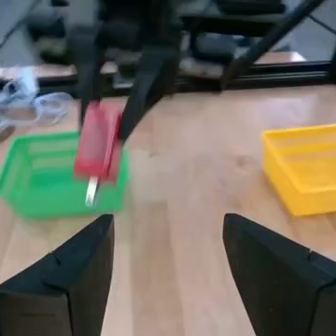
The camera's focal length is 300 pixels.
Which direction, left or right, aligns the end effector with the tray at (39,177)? I'm going with left.
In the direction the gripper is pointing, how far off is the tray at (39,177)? Approximately 298mm.
